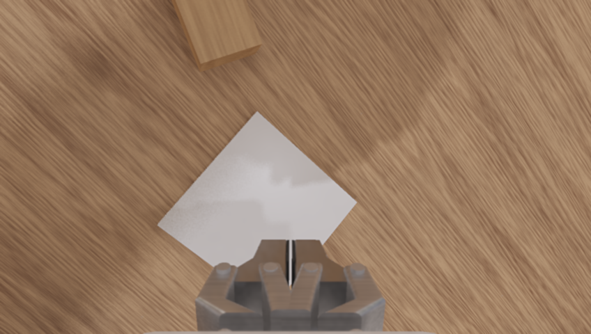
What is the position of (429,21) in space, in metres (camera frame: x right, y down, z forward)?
(0.083, -0.089, 0.225)

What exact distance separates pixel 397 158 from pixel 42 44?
0.647 ft

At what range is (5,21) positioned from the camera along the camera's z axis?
16.8cm

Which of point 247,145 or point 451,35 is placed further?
point 451,35

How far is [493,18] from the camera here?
237 mm

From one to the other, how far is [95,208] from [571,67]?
1.039 ft

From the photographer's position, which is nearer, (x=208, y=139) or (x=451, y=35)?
(x=208, y=139)

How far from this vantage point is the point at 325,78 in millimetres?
211

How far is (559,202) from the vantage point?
0.865 feet

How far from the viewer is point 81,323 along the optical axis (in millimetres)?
186

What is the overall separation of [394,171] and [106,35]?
0.17 metres

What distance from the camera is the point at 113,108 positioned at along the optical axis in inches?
7.19

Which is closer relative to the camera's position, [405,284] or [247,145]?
[247,145]

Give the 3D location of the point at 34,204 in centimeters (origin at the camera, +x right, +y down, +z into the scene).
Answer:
(-12.6, 1.8, 17.7)

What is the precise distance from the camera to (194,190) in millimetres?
192

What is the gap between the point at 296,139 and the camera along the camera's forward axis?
0.21 meters

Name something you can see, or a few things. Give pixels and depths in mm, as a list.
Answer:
- tile [256,199]: 201 mm

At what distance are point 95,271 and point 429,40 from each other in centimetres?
23.0
